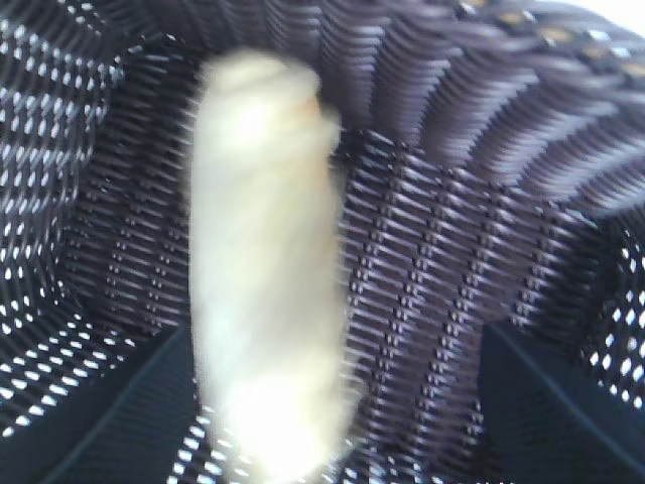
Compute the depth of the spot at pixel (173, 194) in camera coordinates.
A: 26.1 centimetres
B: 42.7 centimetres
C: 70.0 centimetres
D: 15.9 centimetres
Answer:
A
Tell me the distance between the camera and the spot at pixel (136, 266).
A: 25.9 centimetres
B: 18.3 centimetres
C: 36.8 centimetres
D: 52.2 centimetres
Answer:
A
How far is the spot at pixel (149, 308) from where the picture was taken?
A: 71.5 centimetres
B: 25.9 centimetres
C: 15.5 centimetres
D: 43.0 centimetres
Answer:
B
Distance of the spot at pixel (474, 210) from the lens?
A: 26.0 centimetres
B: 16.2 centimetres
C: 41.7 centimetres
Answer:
A
